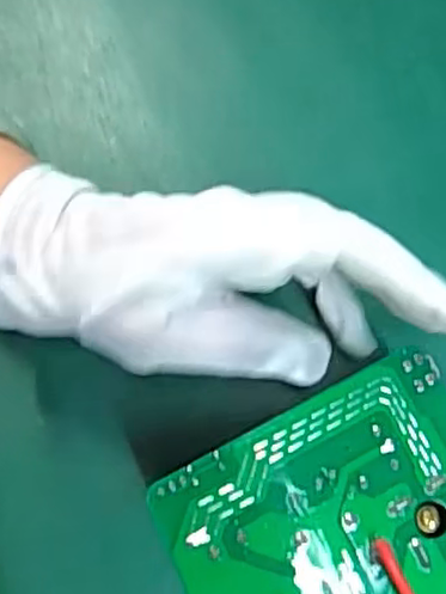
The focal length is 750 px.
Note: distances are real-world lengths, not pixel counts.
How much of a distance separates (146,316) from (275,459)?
0.068 metres

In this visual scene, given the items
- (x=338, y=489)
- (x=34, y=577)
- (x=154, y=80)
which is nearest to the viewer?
(x=338, y=489)

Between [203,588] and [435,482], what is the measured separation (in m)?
0.086

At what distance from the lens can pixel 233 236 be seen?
0.262 metres

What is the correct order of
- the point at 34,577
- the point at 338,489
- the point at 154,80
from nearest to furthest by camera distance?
the point at 338,489
the point at 34,577
the point at 154,80

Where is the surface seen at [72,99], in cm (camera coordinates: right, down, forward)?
(-7.6, -10.0, 37.7)

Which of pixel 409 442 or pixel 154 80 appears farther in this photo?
pixel 154 80

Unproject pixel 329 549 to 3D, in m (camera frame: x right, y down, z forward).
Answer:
(0.036, 0.082, 0.268)

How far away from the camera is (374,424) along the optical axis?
27.7 cm

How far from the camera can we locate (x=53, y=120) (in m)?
0.372

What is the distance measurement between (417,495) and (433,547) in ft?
0.055

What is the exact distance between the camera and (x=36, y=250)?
0.911 feet

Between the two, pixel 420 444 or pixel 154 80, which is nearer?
pixel 420 444

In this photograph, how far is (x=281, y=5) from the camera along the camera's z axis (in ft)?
1.346

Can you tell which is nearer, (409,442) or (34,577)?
(409,442)

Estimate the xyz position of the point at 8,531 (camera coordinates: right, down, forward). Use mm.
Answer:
(-83, 90, 328)

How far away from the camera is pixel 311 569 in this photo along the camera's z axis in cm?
26.6

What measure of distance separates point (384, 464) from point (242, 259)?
0.289 feet

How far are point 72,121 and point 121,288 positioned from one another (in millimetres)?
144

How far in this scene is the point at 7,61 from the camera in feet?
1.258

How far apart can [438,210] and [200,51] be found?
0.511ft

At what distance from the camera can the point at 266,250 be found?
0.849 ft

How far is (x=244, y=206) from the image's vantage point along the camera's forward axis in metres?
0.271
